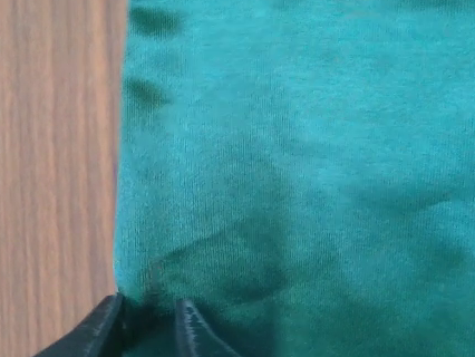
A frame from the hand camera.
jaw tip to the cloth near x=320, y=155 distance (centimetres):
7.4
